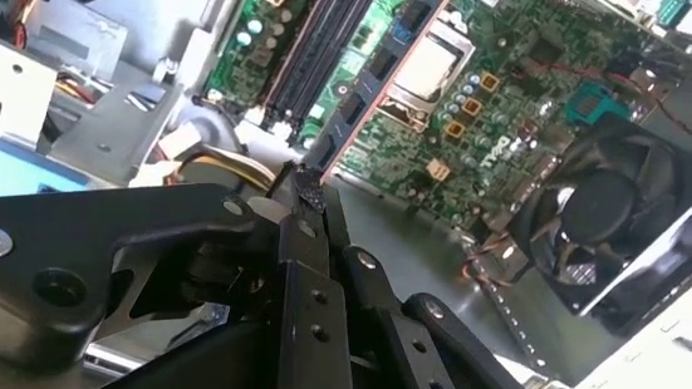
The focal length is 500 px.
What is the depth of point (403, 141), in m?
0.350
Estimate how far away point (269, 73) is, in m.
0.324
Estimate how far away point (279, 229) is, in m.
0.124
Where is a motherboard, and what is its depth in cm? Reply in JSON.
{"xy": [525, 55], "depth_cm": 32.3}
